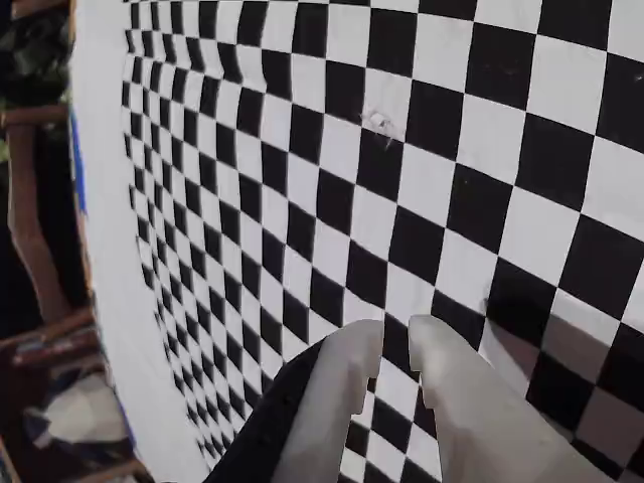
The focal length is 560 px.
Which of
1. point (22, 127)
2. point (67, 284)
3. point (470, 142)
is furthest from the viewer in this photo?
point (67, 284)

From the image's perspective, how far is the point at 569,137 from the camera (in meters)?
0.121

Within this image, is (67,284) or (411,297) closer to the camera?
(411,297)

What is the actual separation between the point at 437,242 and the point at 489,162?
0.104 ft

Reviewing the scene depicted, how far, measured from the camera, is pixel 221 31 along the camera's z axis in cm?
22.7

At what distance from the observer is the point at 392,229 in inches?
6.92

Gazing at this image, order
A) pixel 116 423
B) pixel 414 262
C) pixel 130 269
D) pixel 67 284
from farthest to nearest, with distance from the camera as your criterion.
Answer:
pixel 116 423 > pixel 67 284 > pixel 130 269 > pixel 414 262

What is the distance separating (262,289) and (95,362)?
133.1 centimetres

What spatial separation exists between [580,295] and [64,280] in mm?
805

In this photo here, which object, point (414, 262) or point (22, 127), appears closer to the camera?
point (414, 262)

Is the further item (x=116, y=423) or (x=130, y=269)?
(x=116, y=423)

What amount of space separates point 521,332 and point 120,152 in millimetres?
351

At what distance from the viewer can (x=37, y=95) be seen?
83.3 centimetres

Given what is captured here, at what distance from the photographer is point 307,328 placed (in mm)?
229

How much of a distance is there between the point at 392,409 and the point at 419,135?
0.341 ft

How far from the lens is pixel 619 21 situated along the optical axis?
0.335ft

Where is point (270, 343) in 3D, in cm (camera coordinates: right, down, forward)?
(-4.4, 5.1, 26.1)

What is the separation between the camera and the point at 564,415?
13.8cm

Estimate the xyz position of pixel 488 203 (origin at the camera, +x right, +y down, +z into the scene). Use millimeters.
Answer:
(34, -9, 145)

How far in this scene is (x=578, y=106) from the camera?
0.117 m

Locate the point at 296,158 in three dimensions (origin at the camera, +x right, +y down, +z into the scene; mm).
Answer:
(-25, -30, 208)

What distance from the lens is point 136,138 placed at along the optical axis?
1.163ft
